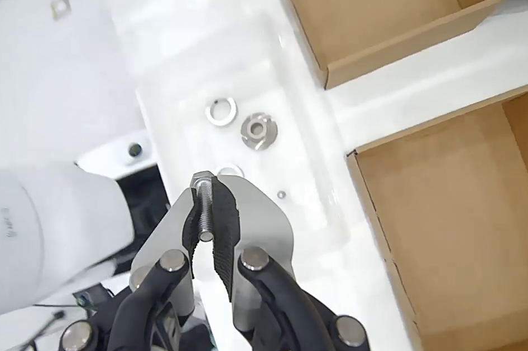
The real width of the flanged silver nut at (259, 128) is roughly 2.2 in.
